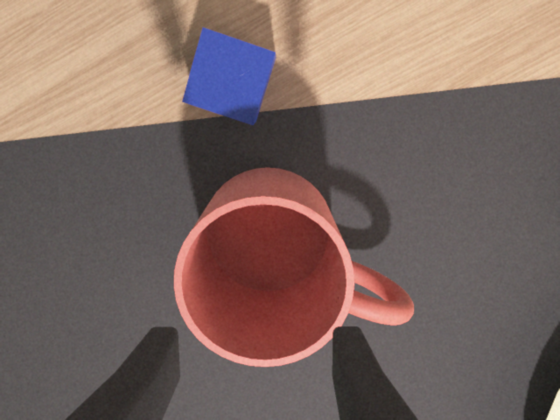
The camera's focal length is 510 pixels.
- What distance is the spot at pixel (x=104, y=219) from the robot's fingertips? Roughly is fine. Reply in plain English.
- My estimate: 0.16 m.
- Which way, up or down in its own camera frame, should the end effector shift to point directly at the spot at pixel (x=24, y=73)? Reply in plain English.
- Shift up, then it points at the spot at pixel (x=24, y=73).
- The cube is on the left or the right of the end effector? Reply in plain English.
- From what I can see, left.
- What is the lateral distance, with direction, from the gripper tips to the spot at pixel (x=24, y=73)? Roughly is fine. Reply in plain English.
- About 0.12 m left, I think.
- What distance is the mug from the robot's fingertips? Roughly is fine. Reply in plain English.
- 0.13 m from the fingertips.
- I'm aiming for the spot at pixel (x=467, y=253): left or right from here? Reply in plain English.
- right
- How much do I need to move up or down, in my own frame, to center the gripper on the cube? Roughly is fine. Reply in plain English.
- Moving 0.08 m up aligns it.
